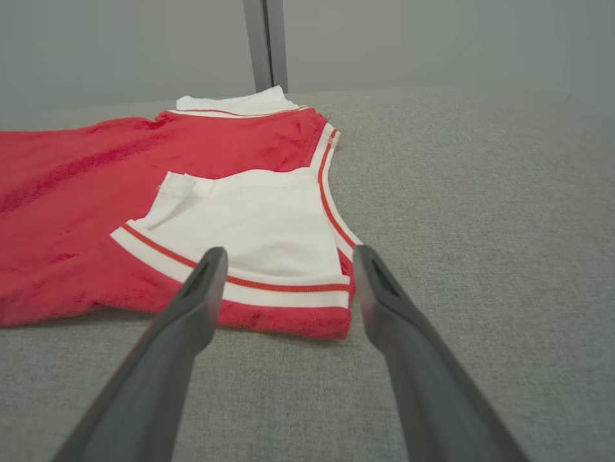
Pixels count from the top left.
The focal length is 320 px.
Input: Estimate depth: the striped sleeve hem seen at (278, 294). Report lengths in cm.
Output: 17.0 cm
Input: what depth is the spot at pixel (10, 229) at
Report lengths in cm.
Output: 22.0 cm
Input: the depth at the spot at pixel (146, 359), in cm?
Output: 6.3 cm
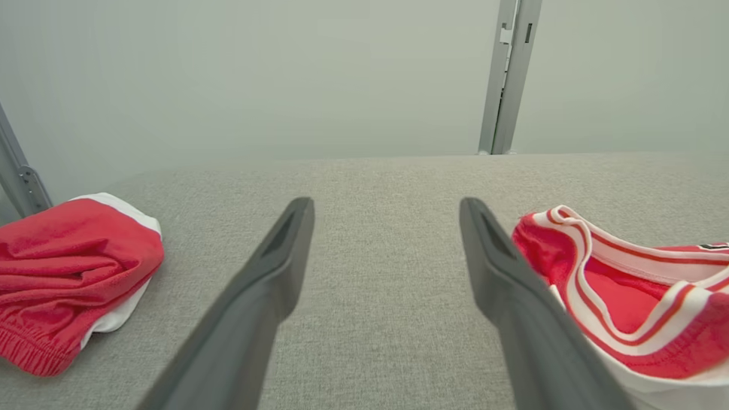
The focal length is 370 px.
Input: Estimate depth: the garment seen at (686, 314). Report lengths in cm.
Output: 16.7 cm
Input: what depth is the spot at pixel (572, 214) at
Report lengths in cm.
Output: 22.9 cm
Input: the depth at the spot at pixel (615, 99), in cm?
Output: 73.9 cm
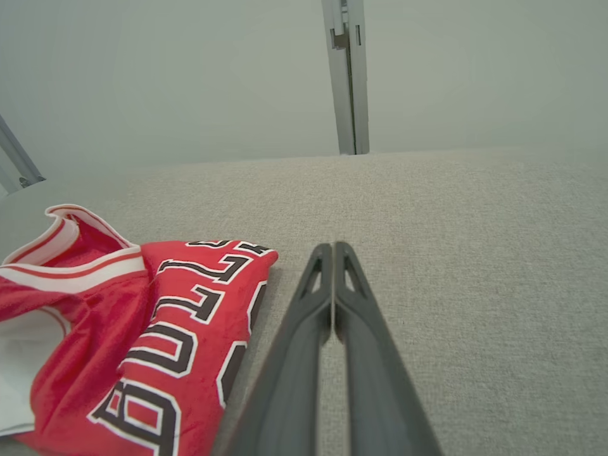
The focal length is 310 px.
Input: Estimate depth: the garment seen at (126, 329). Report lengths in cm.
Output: 19.4 cm
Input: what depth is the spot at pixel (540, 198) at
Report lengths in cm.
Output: 28.9 cm
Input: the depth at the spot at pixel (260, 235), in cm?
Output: 30.7 cm
